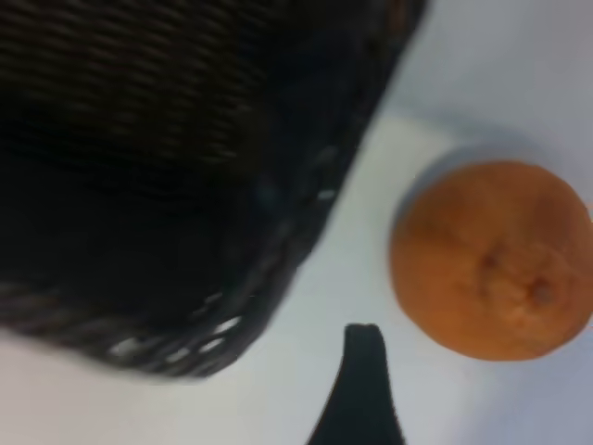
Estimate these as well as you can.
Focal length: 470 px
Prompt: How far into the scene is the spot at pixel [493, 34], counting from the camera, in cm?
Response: about 21.0 centimetres

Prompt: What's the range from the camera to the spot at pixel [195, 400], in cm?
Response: about 23.3 centimetres

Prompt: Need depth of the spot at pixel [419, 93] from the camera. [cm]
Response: about 21.5 centimetres

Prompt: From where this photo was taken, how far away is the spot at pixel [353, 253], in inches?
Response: about 9.0 inches

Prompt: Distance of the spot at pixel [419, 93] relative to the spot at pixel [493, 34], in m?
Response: about 0.040 metres

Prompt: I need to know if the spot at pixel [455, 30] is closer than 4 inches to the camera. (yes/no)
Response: no

